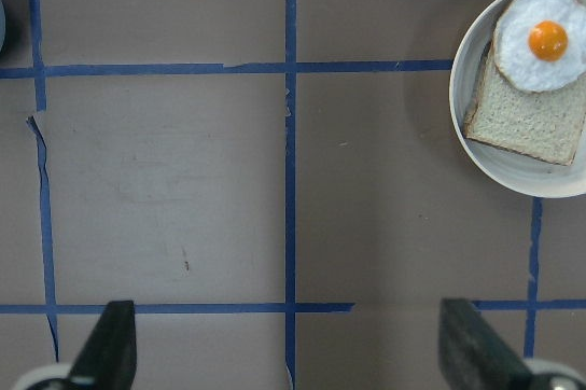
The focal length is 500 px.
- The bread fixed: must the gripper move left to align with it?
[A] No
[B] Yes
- [A] No
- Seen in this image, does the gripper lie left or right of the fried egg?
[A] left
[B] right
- [A] left
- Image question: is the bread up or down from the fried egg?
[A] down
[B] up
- [A] down
